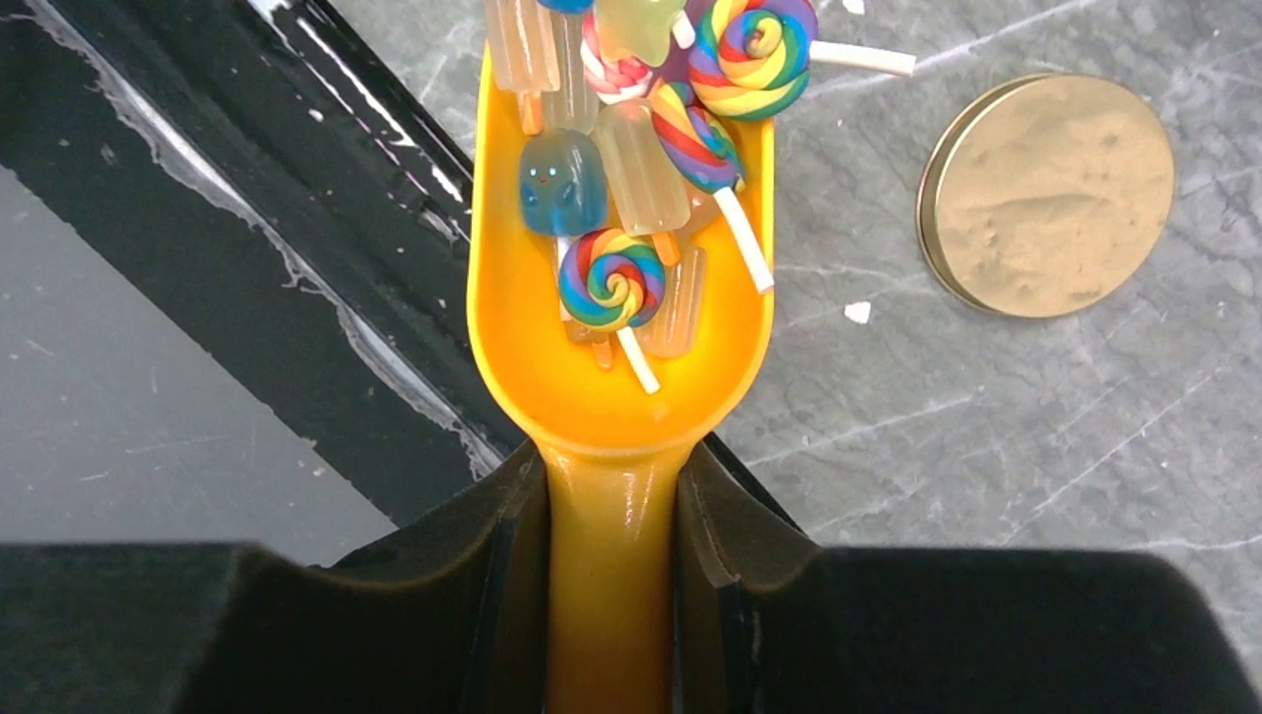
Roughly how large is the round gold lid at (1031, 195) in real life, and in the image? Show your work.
Physical span: about 8.4 cm
Endpoints: (920, 195), (1171, 195)
Apparent span = 1171 - 920 = 251 px
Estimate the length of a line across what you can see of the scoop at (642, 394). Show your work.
Physical span: about 4.5 cm
Endpoints: (488, 385), (738, 400)
Apparent span = sqrt((738 - 488)^2 + (400 - 385)^2) = 250 px
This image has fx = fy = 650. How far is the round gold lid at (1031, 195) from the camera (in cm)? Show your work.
Depth = focal length * physical span / apparent span = 650 * 8.4 / 251 = 21.8 cm
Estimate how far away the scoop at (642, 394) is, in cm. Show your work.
Depth = focal length * physical span / apparent span = 650 * 4.5 / 250 = 11.7 cm
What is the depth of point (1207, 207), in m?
0.23
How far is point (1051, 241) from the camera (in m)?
0.23
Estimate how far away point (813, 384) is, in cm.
25.3
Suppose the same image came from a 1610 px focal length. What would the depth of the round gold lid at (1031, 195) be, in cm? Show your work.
Depth = focal length * physical span / apparent span = 1610 * 8.4 / 251 = 53.9 cm
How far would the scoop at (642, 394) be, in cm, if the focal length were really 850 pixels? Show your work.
Depth = focal length * physical span / apparent span = 850 * 4.5 / 250 = 15.3 cm
